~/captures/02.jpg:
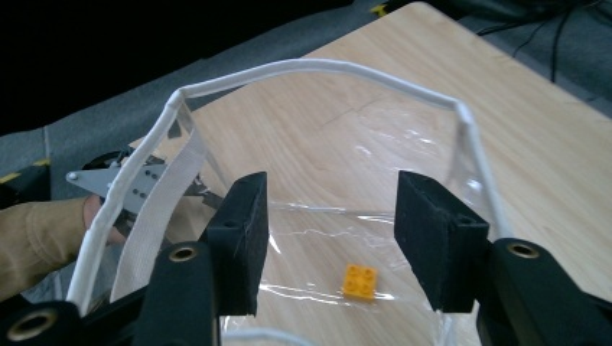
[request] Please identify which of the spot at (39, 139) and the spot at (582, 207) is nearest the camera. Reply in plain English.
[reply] It's the spot at (582, 207).
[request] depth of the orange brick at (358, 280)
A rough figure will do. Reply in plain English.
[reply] 32 centimetres.
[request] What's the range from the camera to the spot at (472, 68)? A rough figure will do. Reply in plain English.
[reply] Roughly 48 centimetres from the viewpoint.
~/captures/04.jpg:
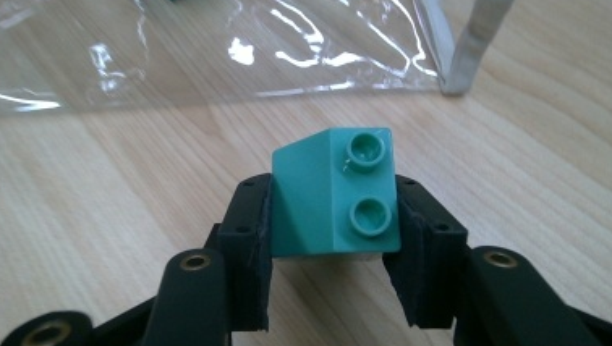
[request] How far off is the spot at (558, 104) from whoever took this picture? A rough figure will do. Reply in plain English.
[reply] It's about 15 centimetres away.
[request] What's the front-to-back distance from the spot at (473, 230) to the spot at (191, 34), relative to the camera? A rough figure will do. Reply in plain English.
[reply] Roughly 3 centimetres.
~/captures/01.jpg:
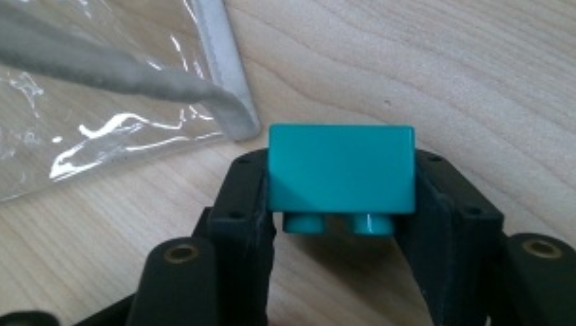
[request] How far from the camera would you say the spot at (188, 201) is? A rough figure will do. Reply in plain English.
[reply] Around 13 centimetres.
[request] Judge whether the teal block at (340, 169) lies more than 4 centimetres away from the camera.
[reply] Yes
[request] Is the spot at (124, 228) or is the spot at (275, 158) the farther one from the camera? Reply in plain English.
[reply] The spot at (124, 228), it's more distant.
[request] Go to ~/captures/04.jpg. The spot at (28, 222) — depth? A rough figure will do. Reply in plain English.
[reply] Approximately 13 centimetres.
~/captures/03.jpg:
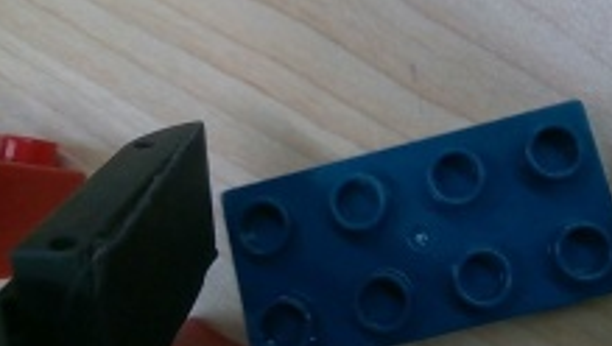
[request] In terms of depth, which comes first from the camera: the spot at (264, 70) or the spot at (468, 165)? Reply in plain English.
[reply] The spot at (468, 165) is in front.
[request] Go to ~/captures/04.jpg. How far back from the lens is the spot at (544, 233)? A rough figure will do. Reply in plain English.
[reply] Somewhere near 13 centimetres.
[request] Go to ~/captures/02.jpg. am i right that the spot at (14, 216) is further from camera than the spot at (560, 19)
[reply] No
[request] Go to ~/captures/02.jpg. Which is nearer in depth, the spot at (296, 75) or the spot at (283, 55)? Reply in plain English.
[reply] The spot at (296, 75) is closer.
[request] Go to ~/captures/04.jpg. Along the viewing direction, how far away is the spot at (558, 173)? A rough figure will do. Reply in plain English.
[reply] I'd say 14 centimetres.
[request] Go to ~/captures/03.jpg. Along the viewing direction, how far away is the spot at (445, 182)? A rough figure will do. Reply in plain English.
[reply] Somewhere near 10 centimetres.
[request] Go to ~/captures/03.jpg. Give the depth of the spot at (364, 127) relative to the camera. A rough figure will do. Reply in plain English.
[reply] That's 11 centimetres.
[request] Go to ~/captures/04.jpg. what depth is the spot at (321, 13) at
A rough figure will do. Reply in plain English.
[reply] That's 17 centimetres.
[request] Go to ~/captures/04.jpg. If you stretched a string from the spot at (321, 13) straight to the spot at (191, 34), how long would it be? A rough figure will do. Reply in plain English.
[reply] About 6 centimetres.
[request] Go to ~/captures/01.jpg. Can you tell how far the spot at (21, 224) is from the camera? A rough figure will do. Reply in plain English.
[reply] Maybe 14 centimetres.
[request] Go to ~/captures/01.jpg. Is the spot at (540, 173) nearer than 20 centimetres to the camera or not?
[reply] Yes
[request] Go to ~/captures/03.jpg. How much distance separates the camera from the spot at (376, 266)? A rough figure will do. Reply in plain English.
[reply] I'd estimate 10 centimetres.
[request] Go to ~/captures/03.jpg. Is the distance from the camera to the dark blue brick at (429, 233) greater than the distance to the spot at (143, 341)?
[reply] Yes
